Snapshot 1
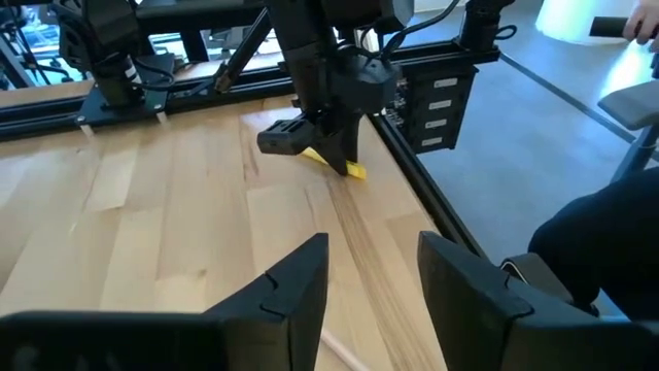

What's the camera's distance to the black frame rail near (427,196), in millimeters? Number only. 378
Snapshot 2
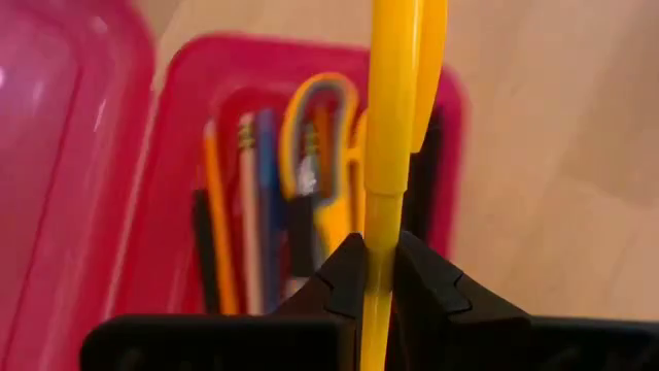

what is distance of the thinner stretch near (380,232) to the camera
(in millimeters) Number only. 85
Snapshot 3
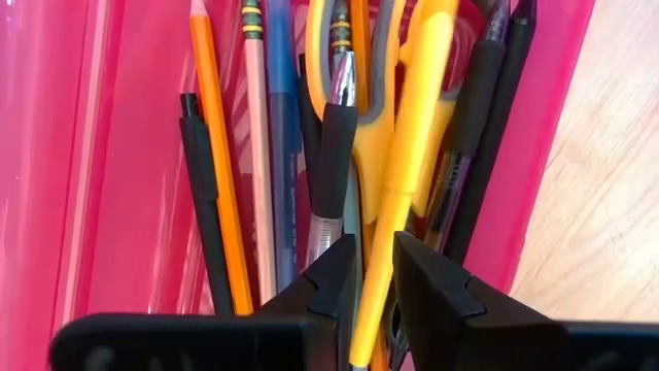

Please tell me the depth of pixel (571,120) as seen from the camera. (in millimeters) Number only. 135
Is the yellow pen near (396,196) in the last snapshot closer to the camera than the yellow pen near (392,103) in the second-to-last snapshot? No
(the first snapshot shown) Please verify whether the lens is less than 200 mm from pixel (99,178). No
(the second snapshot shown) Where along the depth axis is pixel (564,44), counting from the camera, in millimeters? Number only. 180
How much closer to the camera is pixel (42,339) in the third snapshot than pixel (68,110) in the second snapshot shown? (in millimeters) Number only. 47
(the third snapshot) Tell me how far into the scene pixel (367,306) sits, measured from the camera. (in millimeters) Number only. 116
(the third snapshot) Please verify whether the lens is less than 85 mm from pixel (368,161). No
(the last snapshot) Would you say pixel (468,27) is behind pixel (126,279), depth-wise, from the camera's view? No
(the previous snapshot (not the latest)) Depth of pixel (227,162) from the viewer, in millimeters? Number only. 184
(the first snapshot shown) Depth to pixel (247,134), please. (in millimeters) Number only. 480
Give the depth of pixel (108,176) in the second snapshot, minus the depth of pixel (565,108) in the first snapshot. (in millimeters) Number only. -1835
